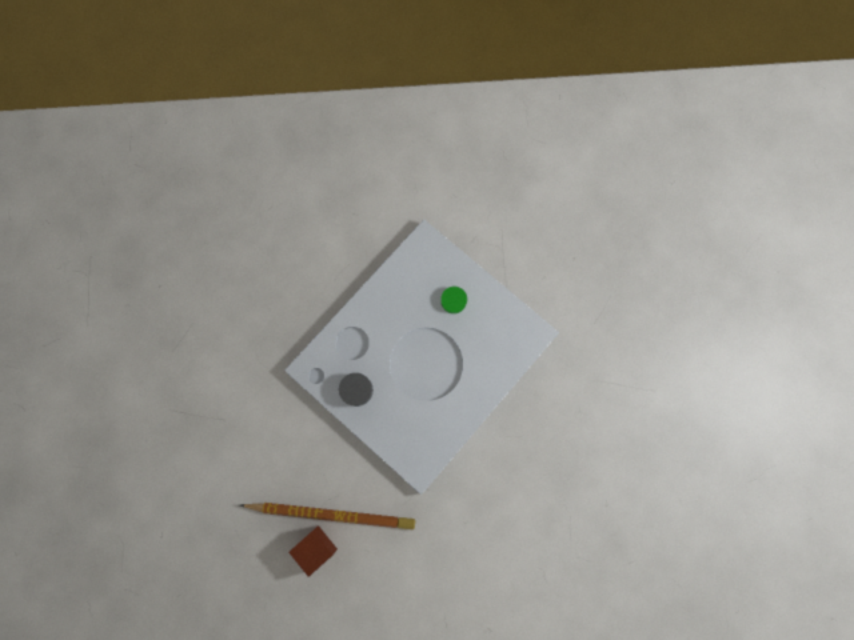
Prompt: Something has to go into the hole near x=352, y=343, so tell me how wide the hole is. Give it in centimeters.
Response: about 2.3 centimetres

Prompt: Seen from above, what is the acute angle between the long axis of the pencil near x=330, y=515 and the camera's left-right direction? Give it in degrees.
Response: about 6 degrees

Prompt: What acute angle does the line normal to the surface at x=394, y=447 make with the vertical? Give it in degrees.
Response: about 0 degrees

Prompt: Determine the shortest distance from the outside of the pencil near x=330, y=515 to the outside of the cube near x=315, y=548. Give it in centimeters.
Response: about 0.4 centimetres

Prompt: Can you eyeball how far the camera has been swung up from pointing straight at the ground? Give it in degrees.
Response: about 10 degrees

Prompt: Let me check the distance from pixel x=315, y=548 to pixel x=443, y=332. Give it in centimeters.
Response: about 16.3 centimetres

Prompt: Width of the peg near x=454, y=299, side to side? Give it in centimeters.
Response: about 1.8 centimetres

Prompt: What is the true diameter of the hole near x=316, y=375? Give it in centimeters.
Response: about 1.1 centimetres

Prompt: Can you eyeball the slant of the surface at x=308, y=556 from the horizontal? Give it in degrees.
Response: about 0 degrees

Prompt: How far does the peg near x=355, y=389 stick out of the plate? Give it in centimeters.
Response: about 1.2 centimetres

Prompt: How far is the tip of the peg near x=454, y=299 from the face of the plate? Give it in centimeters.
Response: about 0.7 centimetres

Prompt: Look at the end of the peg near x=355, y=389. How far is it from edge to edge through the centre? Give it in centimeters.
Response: about 2.2 centimetres

